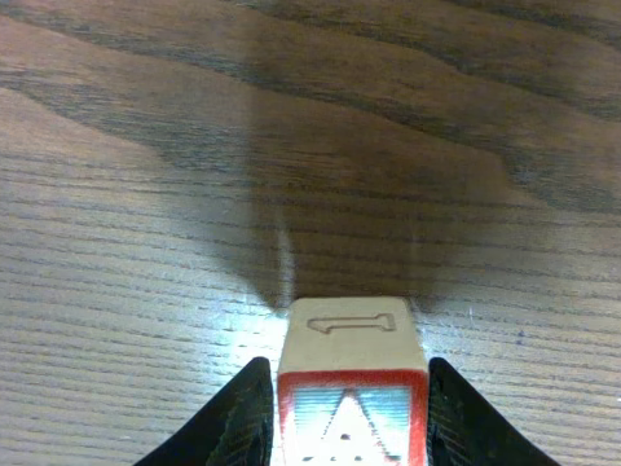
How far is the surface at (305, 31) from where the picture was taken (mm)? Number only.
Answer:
89
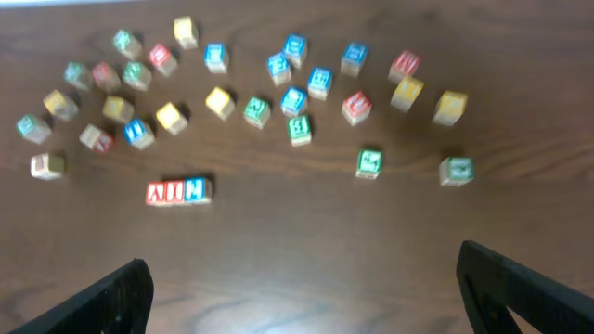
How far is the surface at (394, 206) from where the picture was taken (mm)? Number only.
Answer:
422
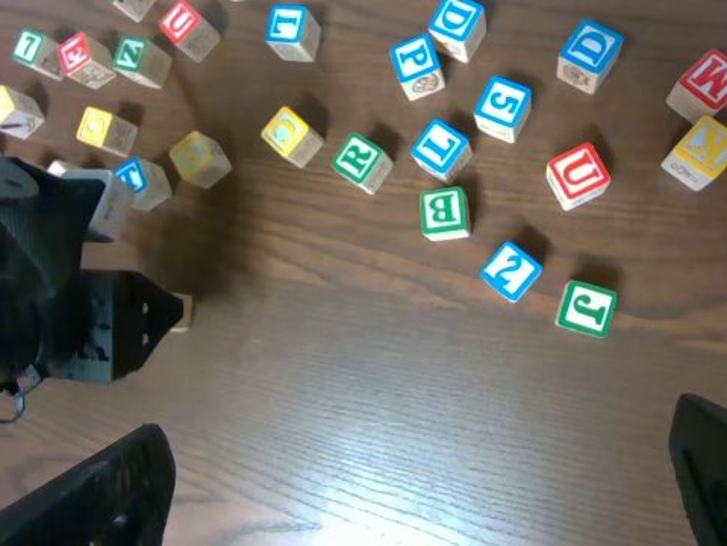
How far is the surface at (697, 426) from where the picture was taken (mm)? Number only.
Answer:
81
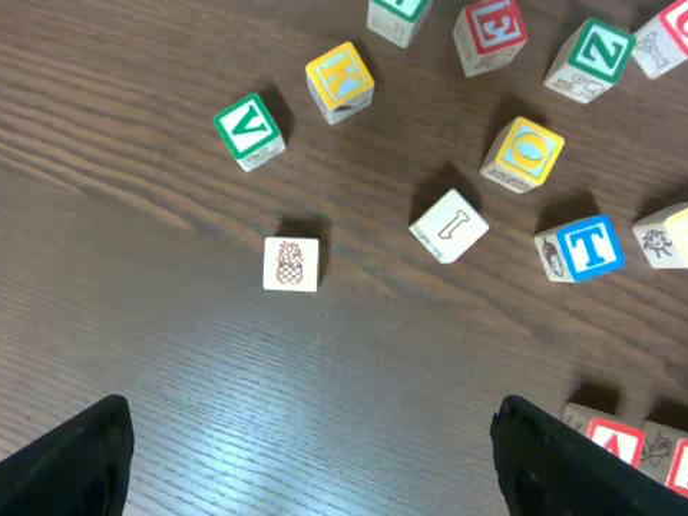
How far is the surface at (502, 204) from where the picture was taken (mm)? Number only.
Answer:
295
